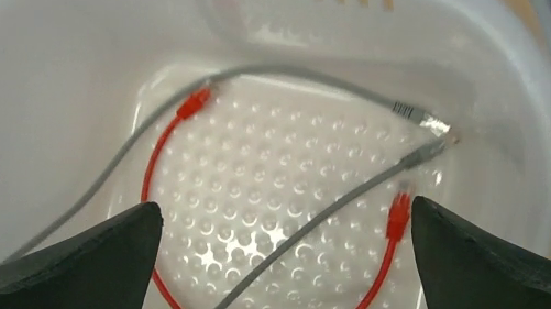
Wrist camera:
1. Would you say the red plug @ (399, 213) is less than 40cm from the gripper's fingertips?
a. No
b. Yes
b
